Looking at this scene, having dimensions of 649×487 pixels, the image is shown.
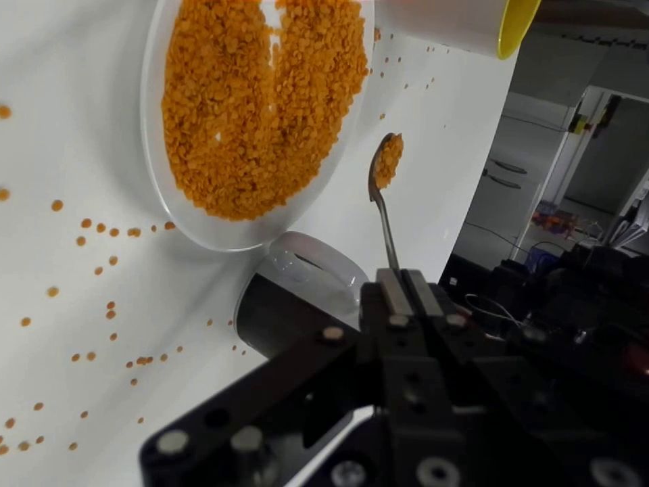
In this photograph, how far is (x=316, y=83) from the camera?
0.276 meters

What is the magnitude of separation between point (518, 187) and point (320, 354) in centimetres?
255.3

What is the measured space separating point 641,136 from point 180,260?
265.8cm

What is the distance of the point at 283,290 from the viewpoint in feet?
1.039

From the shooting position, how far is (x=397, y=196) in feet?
1.748

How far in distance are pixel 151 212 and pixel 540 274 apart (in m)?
2.013

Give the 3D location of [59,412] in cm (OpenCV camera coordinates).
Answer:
(-13.3, 8.5, 22.8)

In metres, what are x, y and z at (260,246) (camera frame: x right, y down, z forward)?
(-0.045, 0.002, 0.322)

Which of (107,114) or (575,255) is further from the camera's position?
(575,255)

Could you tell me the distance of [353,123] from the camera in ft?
1.085

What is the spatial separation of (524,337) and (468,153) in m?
0.674

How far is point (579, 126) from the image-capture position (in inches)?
85.55

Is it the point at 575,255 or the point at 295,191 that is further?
the point at 575,255

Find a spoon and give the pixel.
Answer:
(382, 203)

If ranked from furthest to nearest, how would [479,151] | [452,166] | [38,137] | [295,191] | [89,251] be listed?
[479,151], [452,166], [295,191], [89,251], [38,137]

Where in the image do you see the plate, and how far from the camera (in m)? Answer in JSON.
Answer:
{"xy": [221, 234], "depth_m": 0.259}

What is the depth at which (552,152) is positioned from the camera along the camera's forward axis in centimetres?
220.4

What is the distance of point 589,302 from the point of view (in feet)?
5.568

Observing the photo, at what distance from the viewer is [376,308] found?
13.8 cm
